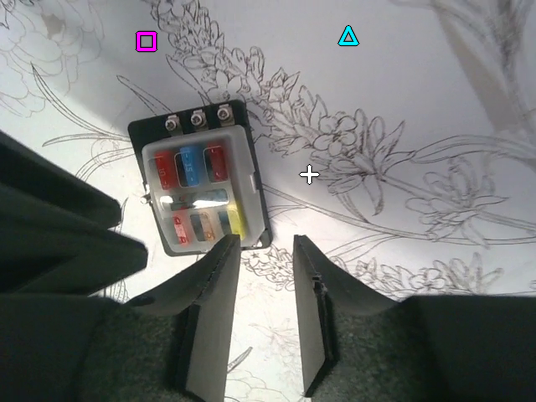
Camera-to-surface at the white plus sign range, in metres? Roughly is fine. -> Estimated at 0.18 m.
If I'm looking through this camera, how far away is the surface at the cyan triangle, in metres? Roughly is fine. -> It's 0.16 m away.
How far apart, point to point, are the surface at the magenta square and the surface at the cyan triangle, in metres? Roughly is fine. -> ~0.11 m
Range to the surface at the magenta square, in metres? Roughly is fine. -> Estimated at 0.17 m.
